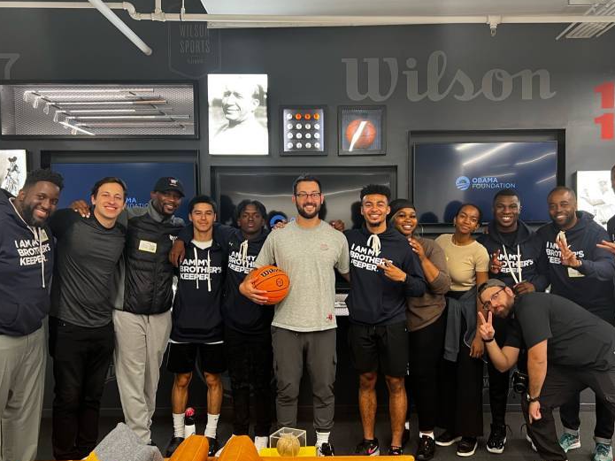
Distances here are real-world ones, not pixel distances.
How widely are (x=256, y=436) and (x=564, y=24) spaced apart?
4.13m

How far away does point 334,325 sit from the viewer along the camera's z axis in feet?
11.3

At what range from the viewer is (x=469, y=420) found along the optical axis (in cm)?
366

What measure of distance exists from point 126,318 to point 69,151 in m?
1.82

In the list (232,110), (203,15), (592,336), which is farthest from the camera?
(232,110)

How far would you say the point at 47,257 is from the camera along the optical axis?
3206mm

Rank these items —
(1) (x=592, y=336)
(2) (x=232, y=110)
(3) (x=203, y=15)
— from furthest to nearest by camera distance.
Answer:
(2) (x=232, y=110), (3) (x=203, y=15), (1) (x=592, y=336)

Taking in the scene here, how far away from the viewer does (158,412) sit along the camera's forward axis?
4528 millimetres

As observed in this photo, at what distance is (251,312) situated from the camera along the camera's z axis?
3644mm

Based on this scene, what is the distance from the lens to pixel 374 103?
4.52 metres

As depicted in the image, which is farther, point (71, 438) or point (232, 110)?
point (232, 110)

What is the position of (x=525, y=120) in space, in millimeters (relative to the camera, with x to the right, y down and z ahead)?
(1857, -934, 4475)

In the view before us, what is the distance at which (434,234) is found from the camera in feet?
14.9

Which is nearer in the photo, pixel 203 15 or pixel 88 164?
pixel 203 15

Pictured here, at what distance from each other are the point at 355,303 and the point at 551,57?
2796 mm

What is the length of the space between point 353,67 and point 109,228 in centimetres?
240

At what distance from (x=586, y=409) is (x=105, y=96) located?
4873 millimetres

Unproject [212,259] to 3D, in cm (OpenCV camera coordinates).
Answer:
(-65, 20, 370)

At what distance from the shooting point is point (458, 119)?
4.51 metres

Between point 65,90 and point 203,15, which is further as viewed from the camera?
point 65,90

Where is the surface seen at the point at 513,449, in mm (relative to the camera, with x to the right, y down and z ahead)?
(1473, 1568, 3687)

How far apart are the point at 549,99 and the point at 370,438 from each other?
10.3ft

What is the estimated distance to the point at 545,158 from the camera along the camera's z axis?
4481 millimetres
